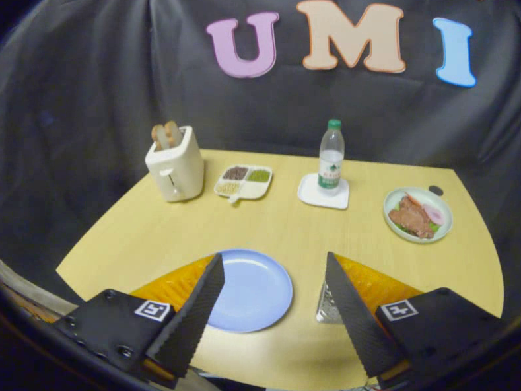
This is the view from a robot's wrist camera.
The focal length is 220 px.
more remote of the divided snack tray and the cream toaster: The divided snack tray
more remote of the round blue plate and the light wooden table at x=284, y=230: The light wooden table
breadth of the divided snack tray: 16cm
